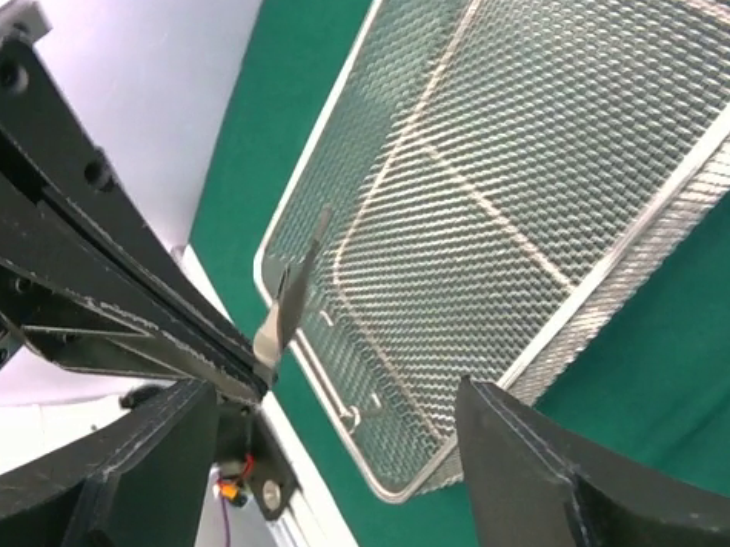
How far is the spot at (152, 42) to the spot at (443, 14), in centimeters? 36.0 cm
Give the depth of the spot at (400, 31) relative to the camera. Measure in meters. 0.440 m
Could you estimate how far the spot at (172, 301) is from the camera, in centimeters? 17.5 cm
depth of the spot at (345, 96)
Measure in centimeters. 45.0 cm
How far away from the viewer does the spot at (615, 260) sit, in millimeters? 284 mm
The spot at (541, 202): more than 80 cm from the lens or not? No
